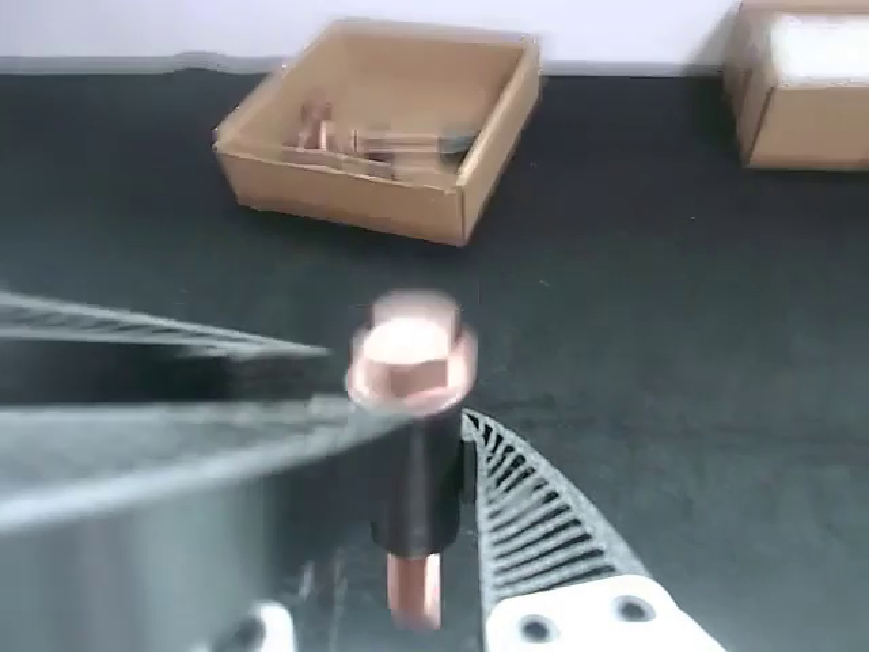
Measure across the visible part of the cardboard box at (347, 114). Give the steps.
Physical size ≈ 17.3 cm
Endpoints: (249, 96), (514, 145)
Size in pixels = √((514 - 249)² + (145 - 96)²) = 269 px
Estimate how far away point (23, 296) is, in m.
0.353
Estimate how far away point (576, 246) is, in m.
0.340
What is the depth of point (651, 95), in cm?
43.5
